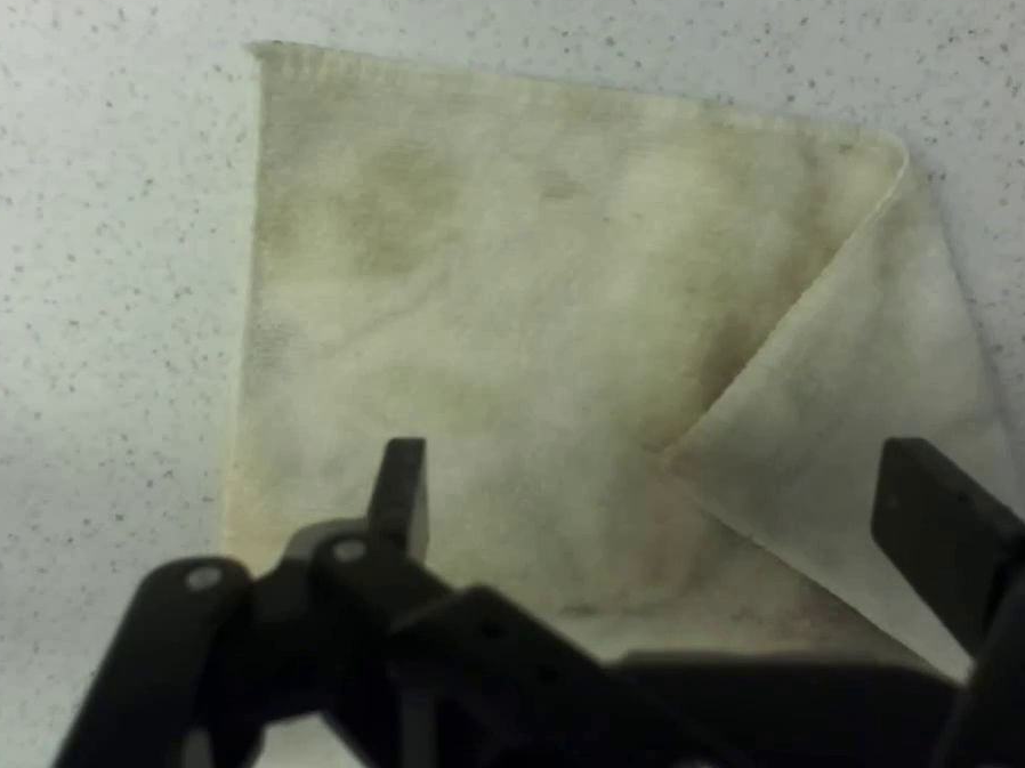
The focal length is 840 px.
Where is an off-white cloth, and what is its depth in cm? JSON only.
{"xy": [600, 284], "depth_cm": 23.5}
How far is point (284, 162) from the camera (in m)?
0.227
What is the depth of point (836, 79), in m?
0.226
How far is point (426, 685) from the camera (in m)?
0.093
